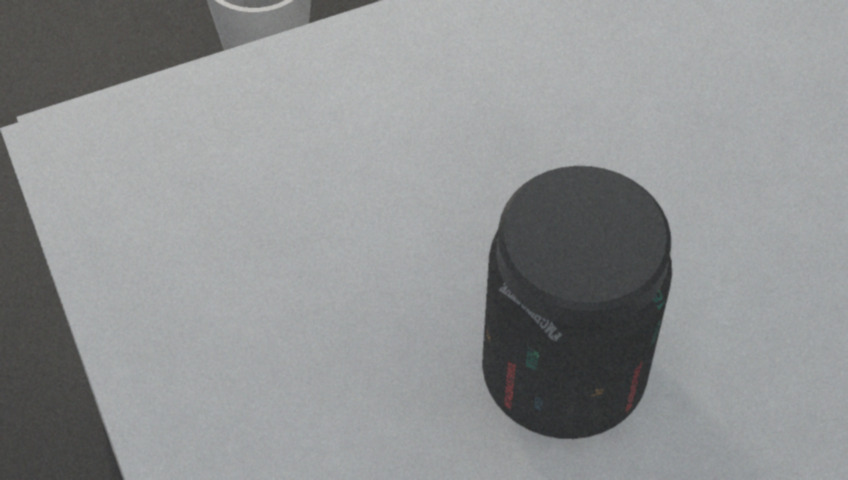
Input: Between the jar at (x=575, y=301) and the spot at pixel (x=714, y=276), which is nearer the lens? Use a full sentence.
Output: Depth-wise, of the spot at pixel (x=714, y=276) and the jar at (x=575, y=301), the nearer is the jar at (x=575, y=301).
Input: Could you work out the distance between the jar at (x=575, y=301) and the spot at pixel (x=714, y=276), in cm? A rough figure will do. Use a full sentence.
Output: From the jar at (x=575, y=301) to the spot at pixel (x=714, y=276) it is 14 centimetres.
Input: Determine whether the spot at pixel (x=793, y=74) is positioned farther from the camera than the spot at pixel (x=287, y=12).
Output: No
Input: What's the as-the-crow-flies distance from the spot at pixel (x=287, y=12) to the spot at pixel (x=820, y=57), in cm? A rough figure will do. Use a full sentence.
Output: Going straight from the spot at pixel (x=287, y=12) to the spot at pixel (x=820, y=57) covers 37 centimetres.
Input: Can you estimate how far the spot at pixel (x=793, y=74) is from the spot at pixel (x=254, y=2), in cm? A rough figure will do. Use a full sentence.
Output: From the spot at pixel (x=254, y=2) to the spot at pixel (x=793, y=74) it is 44 centimetres.
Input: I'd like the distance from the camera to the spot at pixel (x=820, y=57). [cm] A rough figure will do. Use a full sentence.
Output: By my estimate, the spot at pixel (x=820, y=57) is 73 centimetres from the camera.
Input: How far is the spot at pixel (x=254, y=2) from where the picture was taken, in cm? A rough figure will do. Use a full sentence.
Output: In this image, the depth of the spot at pixel (x=254, y=2) is roughly 106 centimetres.
